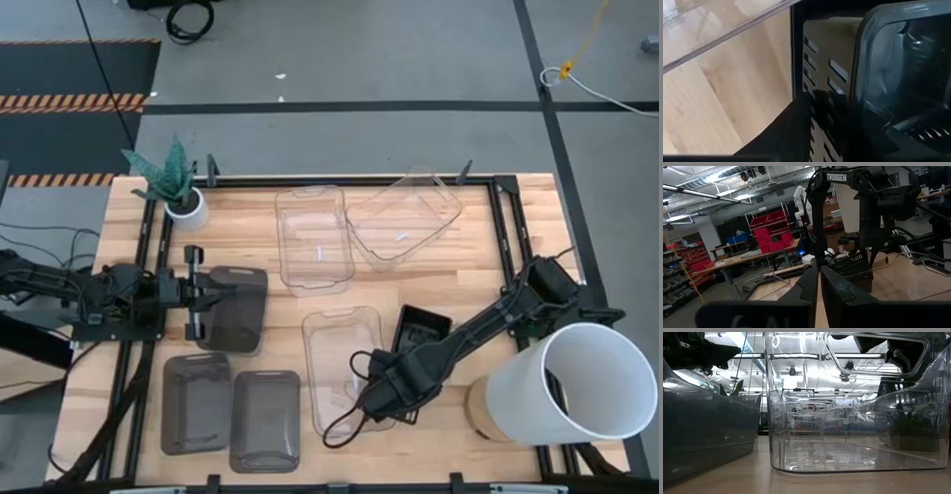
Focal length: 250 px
Along the gripper's forward direction, how far do the fingertips have left to the black perforated basket at x=926, y=72? Answer in a sentence.
Answer:
The forward offset of the black perforated basket at x=926, y=72 from the gripper's fingertips along the gripper's axis is 95 mm.
If I wanted my jaws lined up with the black perforated basket at x=926, y=72, how far would I slide sideways? Answer in a sentence.
Answer:
The left/right gap between the gripper fingers and the black perforated basket at x=926, y=72 measures 94 mm right.
